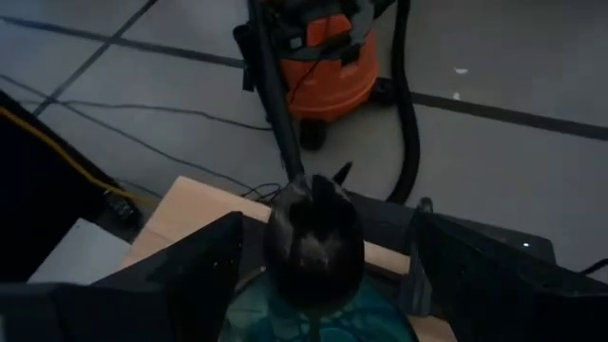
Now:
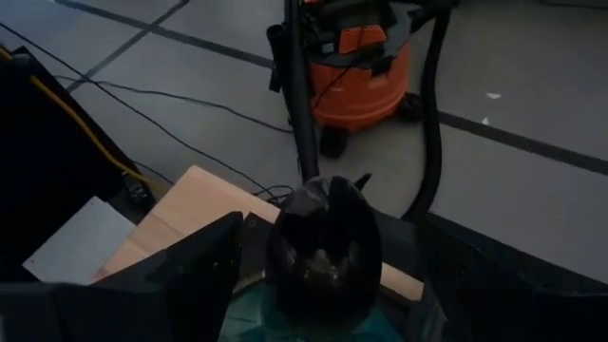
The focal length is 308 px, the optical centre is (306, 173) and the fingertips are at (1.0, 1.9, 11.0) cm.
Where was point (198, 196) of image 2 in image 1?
[190, 205]
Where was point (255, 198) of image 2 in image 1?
[243, 199]
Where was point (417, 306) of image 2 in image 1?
[406, 279]
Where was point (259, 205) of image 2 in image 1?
[249, 206]
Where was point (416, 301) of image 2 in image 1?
[405, 274]
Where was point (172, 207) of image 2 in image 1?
[166, 220]
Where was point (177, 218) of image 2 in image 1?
[172, 230]
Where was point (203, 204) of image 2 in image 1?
[196, 213]
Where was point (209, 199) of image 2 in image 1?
[200, 207]
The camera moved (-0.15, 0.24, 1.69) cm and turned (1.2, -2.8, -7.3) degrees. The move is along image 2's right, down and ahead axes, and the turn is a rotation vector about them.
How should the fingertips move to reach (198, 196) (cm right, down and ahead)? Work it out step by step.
Same point in image 1: (190, 205)
Lens distortion: small
Without the rotation = (190, 205) rotated by (-1.2, 2.8, 7.3) degrees = (203, 197)
Parallax in x = 203 - 198 = 5 px, too small to triangulate
Estimated depth ≈ 33.3 cm
Right of the camera = (x - centre x) * depth / focal length = (198 - 306) * 33.3 / 308 = -11.7 cm
Down from the camera = (y - centre y) * depth / focal length = (196 - 173) * 33.3 / 308 = 2.5 cm
From the fingertips = (right, down, depth) - fingertips = (-11.7, 2.5, 33.3) - (1.0, 1.9, 11.0) = (-12.7, 0.6, 22.3) cm
Is that point where the fingertips would close? no
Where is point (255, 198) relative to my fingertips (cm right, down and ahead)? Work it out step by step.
Same point in image 1: (243, 199)
Lens distortion: small
Without the rotation = (243, 199) rotated by (-1.2, 2.8, 7.3) degrees = (255, 198)
Parallax in x = 255 - 255 = 0 px, too small to triangulate
Estimated depth ≈ 32.6 cm
Right of the camera = (x - centre x) * depth / focal length = (255 - 306) * 32.6 / 308 = -5.4 cm
Down from the camera = (y - centre y) * depth / focal length = (198 - 173) * 32.6 / 308 = 2.6 cm
From the fingertips = (right, down, depth) - fingertips = (-5.4, 2.6, 32.6) - (1.0, 1.9, 11.0) = (-6.4, 0.7, 21.6) cm
Is that point where the fingertips would close? no
